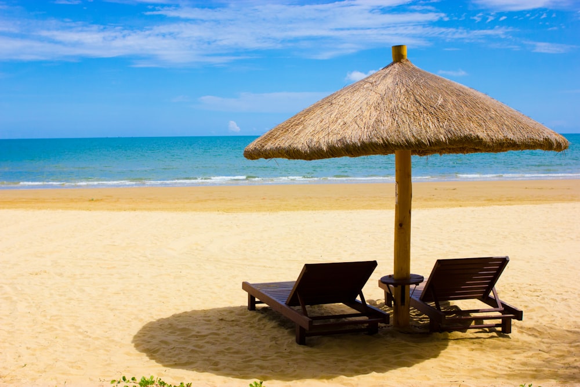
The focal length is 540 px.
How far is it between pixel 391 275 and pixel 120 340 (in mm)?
2534

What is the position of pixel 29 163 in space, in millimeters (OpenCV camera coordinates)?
(-22486, -2607, 46625)

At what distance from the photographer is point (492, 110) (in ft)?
14.6

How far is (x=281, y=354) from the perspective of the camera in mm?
4488

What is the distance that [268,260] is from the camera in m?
8.32

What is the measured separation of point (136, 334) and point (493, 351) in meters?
3.20

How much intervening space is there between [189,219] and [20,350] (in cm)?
761

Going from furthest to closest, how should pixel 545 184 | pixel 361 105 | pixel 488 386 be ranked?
pixel 545 184 → pixel 361 105 → pixel 488 386

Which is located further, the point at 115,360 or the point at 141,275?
the point at 141,275

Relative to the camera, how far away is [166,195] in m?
19.9

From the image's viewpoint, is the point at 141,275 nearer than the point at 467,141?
No

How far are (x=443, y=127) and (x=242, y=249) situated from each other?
5.60 metres

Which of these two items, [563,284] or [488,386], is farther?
[563,284]

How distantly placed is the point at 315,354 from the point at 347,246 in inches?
191

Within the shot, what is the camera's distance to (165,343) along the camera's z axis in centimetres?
480

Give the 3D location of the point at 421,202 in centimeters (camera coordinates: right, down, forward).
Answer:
(398, 26, 1633)

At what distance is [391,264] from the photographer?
806cm

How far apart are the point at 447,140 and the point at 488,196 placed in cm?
1519

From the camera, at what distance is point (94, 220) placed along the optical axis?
39.1ft

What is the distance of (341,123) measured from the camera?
438 cm

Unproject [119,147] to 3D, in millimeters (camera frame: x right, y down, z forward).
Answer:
(-24324, -6525, 76812)

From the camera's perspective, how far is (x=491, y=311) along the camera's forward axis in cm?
472

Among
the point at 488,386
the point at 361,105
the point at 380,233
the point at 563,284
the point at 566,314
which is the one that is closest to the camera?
the point at 488,386
